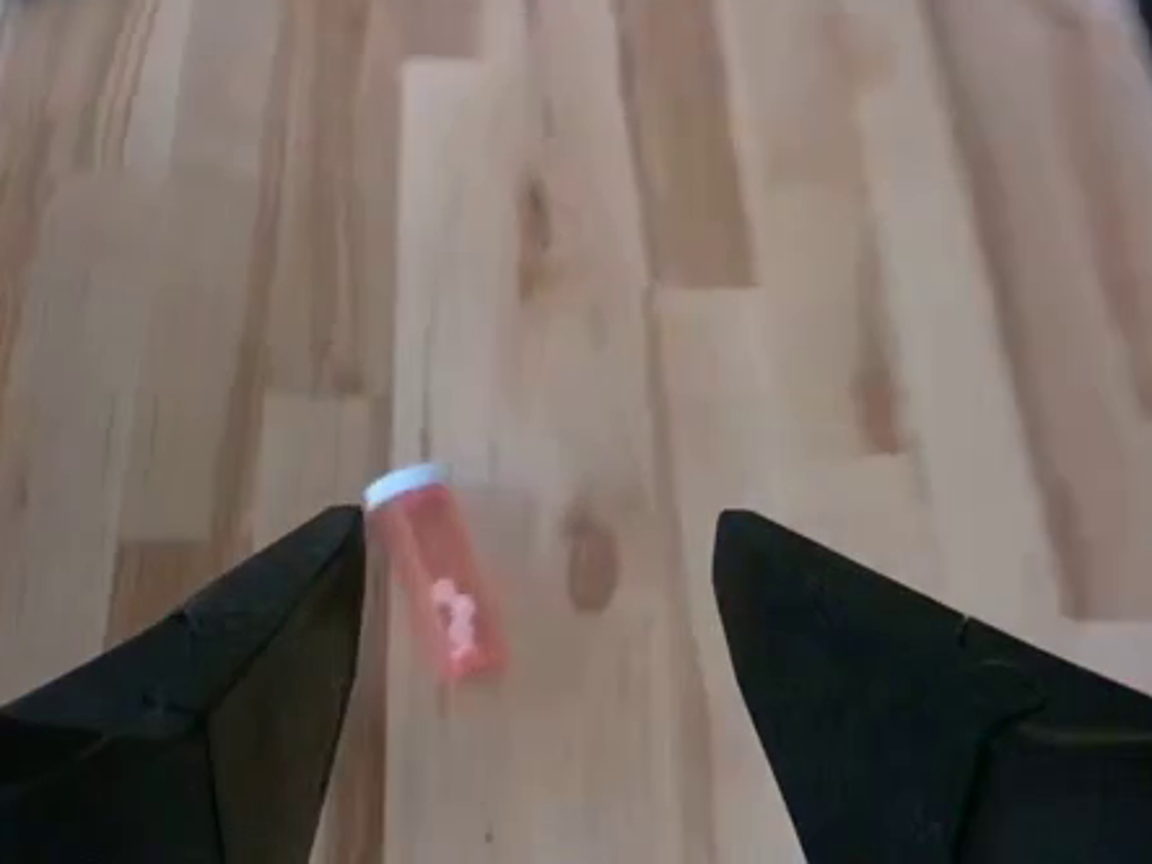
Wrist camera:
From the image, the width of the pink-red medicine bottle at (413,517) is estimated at one inch.
